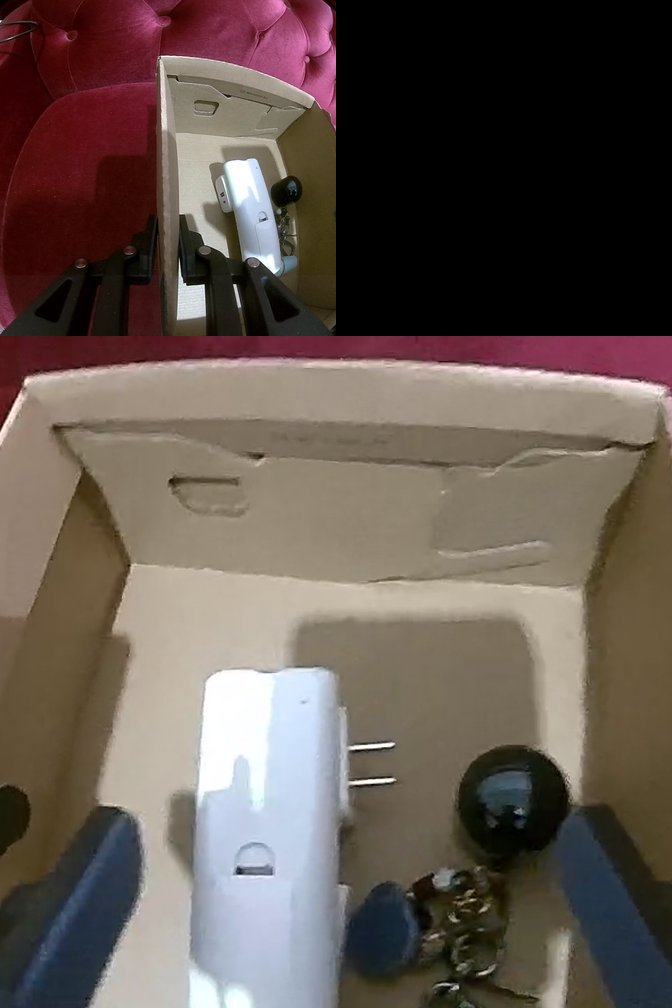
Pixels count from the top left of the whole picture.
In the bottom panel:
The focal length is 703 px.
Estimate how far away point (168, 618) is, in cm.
29.7
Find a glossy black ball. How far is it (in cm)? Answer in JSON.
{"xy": [511, 798], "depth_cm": 20.7}
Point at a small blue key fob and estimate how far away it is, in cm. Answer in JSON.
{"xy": [383, 932], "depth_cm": 21.7}
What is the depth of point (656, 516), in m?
0.188
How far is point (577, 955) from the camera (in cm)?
21.3
